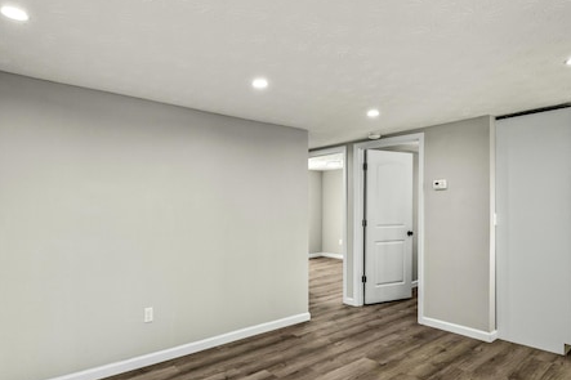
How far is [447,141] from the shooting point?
4.21 metres

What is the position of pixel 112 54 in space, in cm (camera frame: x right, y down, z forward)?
(-110, -86, 225)

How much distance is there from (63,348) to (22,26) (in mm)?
2261

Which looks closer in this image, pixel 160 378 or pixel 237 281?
pixel 160 378

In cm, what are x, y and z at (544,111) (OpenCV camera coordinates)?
(252, -76, 370)

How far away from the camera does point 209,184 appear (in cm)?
358

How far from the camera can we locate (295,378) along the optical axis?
2.91 m

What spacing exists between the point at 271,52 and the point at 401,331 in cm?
336

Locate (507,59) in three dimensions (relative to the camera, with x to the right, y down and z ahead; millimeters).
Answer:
(1410, -829, 2423)

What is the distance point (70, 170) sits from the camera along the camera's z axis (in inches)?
108

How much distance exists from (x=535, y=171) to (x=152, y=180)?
372 cm

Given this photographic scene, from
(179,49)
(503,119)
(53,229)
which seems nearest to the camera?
(179,49)

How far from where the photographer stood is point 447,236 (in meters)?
4.18

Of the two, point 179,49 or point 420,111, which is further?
point 420,111

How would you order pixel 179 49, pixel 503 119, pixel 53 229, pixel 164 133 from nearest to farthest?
pixel 179 49
pixel 53 229
pixel 164 133
pixel 503 119

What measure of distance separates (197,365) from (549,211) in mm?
3644

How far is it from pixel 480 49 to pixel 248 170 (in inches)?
93.4

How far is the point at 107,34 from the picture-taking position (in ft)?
6.50

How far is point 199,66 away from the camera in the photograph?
2454mm

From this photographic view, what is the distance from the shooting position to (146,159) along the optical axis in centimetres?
316

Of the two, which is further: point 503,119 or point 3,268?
point 503,119

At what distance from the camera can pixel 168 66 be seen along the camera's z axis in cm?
245

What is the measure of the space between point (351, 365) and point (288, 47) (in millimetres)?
2678
